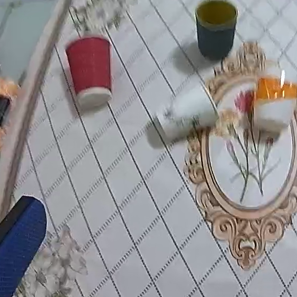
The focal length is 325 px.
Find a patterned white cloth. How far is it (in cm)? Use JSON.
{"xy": [120, 210], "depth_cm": 49.6}
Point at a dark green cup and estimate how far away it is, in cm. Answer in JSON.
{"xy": [215, 28], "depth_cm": 52.4}
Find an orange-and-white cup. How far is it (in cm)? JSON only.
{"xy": [274, 101], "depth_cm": 49.9}
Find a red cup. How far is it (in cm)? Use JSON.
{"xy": [90, 72], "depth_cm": 54.1}
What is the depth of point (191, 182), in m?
0.510
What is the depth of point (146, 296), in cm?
42.8
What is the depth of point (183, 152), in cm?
53.5
